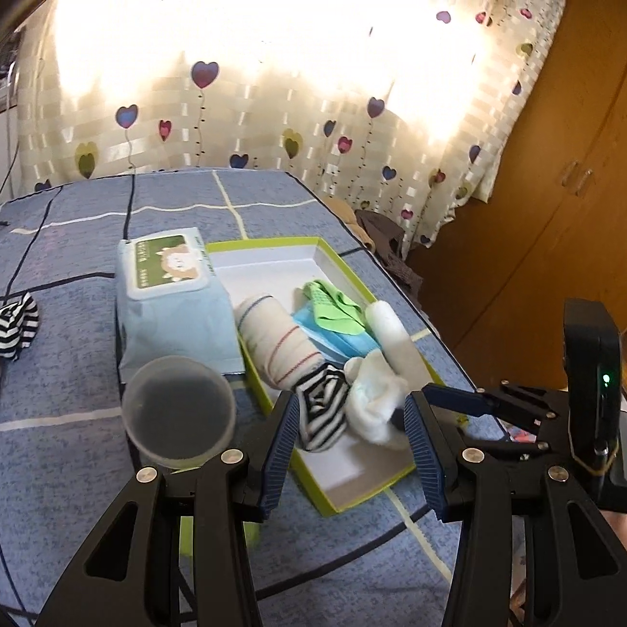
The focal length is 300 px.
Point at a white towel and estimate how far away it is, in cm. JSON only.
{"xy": [279, 347], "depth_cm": 21.7}
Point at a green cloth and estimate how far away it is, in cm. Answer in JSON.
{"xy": [336, 312], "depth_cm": 27.4}
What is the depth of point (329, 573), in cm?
14.8
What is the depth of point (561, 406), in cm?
16.7
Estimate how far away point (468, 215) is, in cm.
94.3
